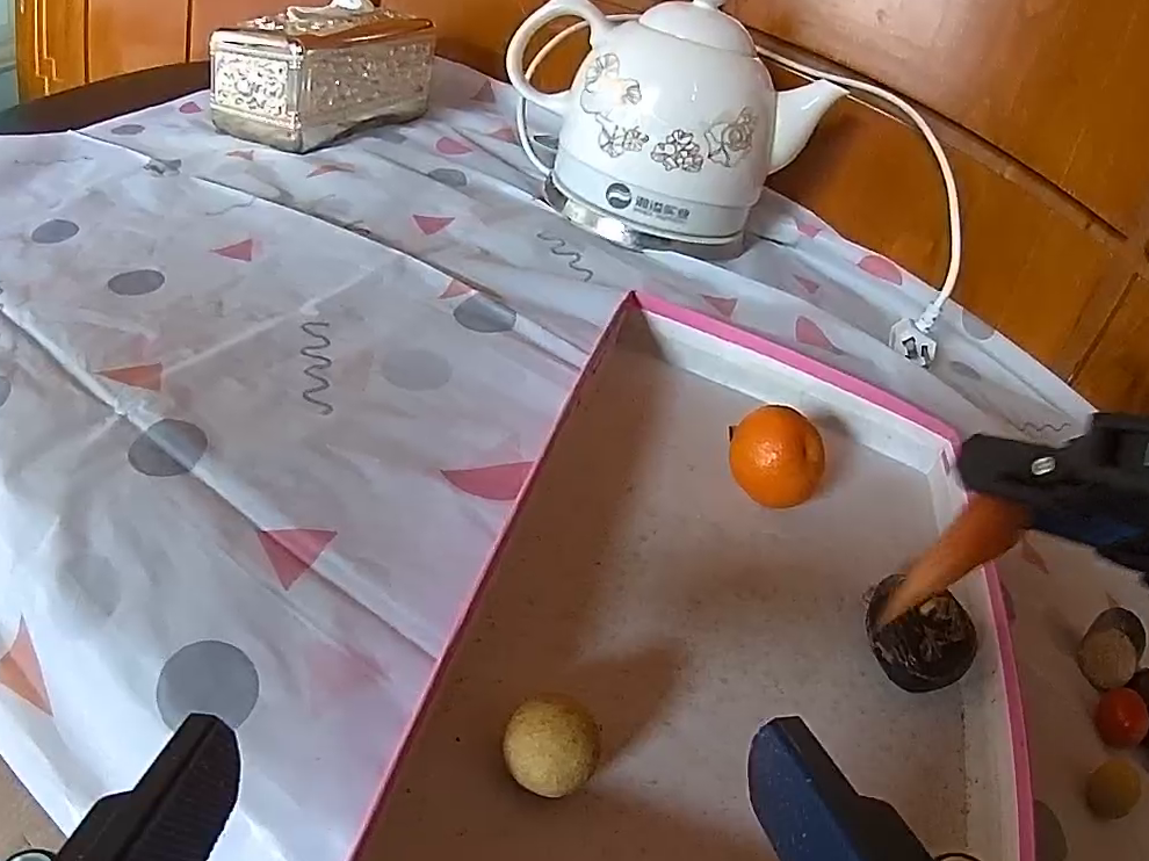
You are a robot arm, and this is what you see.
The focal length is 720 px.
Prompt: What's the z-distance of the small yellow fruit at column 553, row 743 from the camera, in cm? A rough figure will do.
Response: 17 centimeters.

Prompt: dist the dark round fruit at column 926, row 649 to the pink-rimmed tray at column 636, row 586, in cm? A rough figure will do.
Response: 11 centimeters.

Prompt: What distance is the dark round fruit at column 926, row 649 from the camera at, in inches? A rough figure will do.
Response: 8 inches.

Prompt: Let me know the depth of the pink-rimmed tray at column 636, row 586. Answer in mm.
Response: 235 millimeters.

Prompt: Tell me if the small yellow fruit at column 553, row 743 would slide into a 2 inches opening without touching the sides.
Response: Yes.

